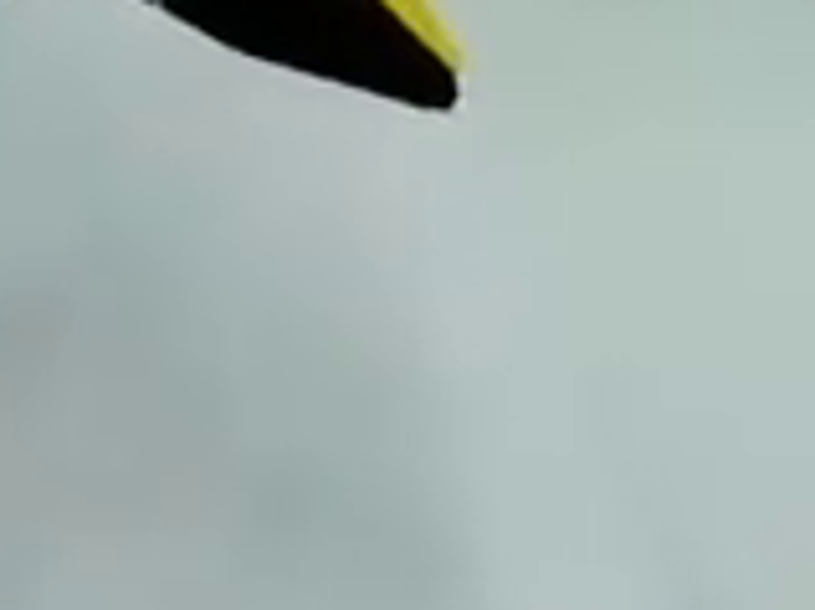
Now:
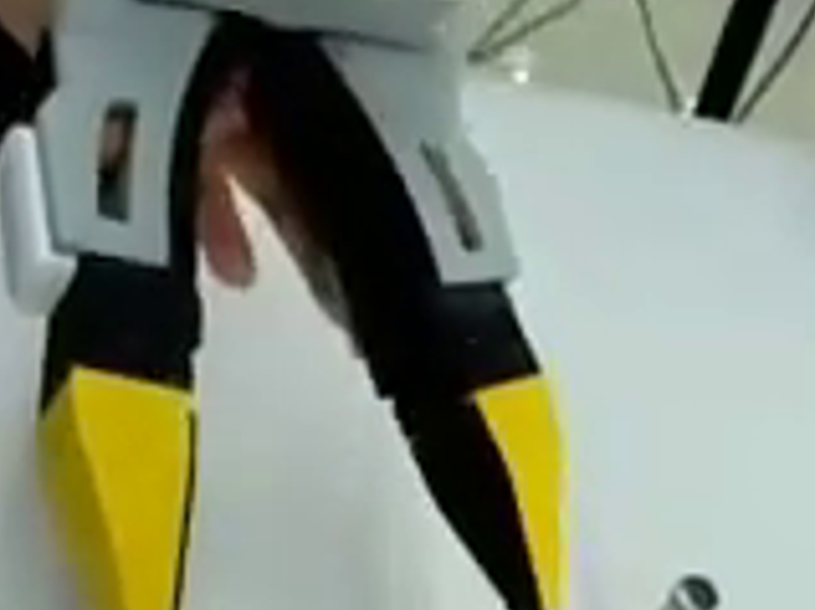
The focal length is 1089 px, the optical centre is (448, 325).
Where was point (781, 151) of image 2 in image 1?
out of view
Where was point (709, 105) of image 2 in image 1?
out of view
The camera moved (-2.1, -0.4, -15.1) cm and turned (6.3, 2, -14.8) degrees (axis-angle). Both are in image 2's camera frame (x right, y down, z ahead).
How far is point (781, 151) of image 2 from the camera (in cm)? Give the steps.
In image 1: out of view, so can't triangulate
Depth by eye ≈ 63.4 cm
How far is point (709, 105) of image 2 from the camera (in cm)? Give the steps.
In image 1: out of view, so can't triangulate
Depth by eye ≈ 87.9 cm
